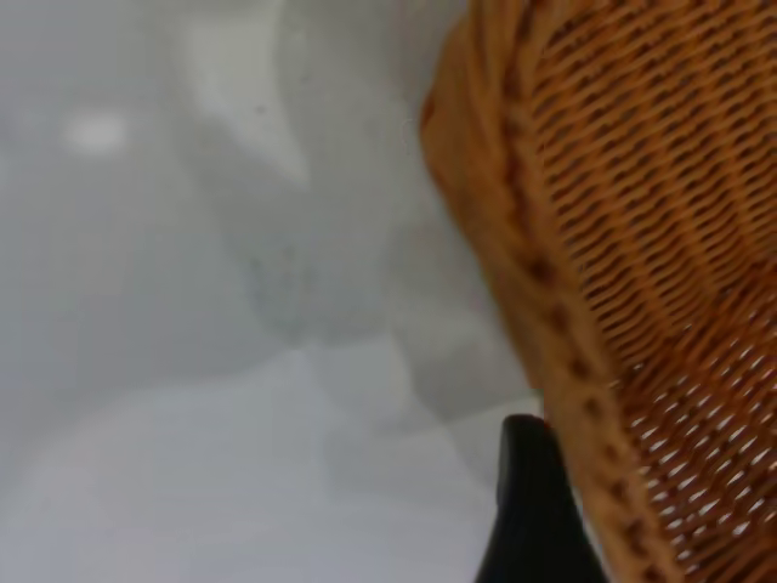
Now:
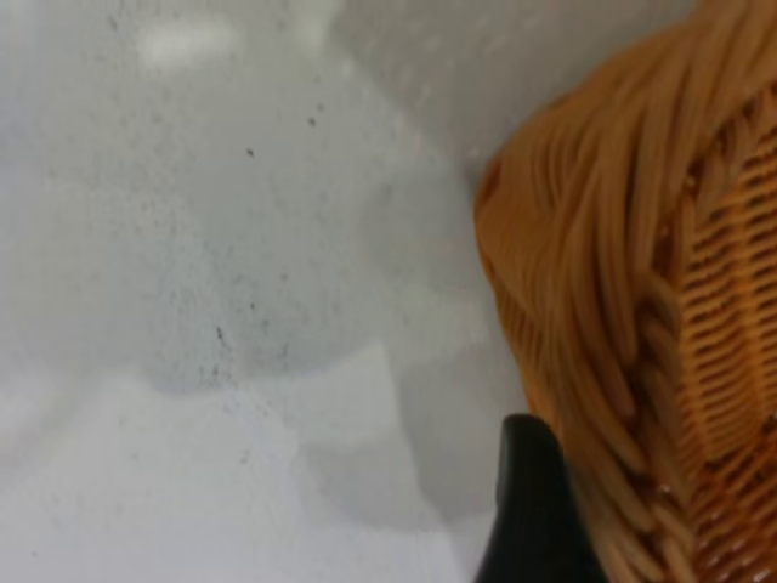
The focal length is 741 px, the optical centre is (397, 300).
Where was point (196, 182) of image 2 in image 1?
[217, 143]
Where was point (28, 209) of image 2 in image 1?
[94, 180]
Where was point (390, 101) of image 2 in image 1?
[359, 57]
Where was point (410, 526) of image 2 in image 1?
[439, 421]
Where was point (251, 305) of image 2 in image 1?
[276, 240]
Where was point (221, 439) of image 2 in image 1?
[270, 357]
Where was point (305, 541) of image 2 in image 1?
[352, 441]
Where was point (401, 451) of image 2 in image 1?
[419, 354]
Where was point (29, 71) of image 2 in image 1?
[81, 70]
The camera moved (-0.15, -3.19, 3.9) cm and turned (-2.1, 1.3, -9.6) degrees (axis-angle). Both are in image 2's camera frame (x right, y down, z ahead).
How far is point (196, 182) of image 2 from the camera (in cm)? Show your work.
In image 1: (217, 143)
Lens distortion: small
With the camera's turn undone = (217, 143) rotated by (2.1, -1.3, 9.6) degrees = (229, 84)
Shift in y = 84 - 182 = -98 px
Pixels from centre = 84 - 300 = -216 px
Depth = (focal length · move down - pixels from centre · move ahead) / shift = (741 · (-3.19) - (-216) · 3.9) / (-98) = (-2363.79 - (-842.4)) / (-98) = -1521.39 / (-98) = 15.5 cm
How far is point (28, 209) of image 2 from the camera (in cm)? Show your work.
In image 1: (94, 180)
Lens distortion: small
With the camera's turn undone = (94, 180) rotated by (2.1, -1.3, 9.6) degrees = (99, 100)
Shift in y = 100 - 209 = -109 px
Pixels from centre = 100 - 300 = -200 px
Depth = (focal length · move down - pixels from centre · move ahead) / shift = (741 · (-3.19) - (-200) · 3.9) / (-109) = (-2363.79 - (-780)) / (-109) = -1583.79 / (-109) = 14.5 cm
